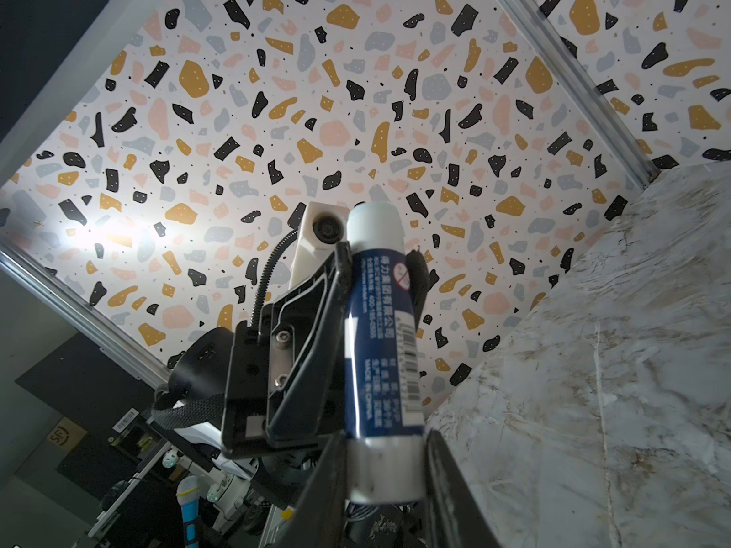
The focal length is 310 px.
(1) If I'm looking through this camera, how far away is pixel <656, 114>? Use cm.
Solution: 53.7 cm.
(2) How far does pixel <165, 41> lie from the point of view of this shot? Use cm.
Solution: 63.9 cm.
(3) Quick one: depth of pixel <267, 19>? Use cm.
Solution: 62.6 cm.
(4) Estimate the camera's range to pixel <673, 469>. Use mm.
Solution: 282 mm.
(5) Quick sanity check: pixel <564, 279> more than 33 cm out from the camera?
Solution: Yep.
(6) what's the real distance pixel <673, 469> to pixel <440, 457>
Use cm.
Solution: 37.4 cm.
